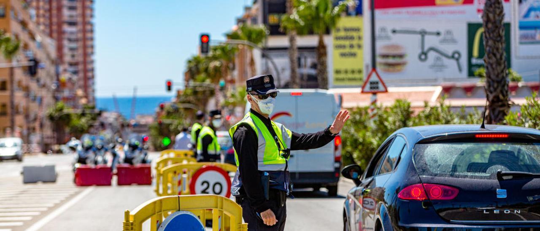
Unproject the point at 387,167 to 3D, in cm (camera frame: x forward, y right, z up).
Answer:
(666, 104, -46)

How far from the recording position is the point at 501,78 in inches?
611

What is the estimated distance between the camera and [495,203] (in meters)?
5.46

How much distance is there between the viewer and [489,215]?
545 centimetres

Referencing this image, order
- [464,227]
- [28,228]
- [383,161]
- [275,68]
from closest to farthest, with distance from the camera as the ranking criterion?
[464,227] < [383,161] < [28,228] < [275,68]

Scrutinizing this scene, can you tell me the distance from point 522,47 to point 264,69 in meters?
24.7

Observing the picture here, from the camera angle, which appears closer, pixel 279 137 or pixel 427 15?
pixel 279 137

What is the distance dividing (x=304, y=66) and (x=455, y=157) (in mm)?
63023

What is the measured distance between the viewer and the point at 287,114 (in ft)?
51.5

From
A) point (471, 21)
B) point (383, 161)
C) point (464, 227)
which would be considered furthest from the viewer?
point (471, 21)

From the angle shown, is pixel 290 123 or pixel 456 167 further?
pixel 290 123

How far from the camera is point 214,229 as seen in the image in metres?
5.23

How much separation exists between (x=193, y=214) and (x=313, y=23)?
44.2m

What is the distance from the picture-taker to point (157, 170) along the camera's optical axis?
46.9 ft

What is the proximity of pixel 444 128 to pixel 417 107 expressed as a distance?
1619 centimetres

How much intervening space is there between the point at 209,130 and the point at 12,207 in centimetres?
513

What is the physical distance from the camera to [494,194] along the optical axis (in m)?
5.48

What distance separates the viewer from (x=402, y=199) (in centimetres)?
568

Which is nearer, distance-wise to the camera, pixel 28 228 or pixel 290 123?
pixel 28 228

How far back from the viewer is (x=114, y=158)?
23.3 meters

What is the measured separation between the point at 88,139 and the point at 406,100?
378 inches

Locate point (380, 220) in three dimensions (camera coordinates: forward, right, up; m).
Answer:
(6.09, 0.89, -0.84)

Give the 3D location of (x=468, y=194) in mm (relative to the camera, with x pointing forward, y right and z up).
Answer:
(5492, 1442, -577)
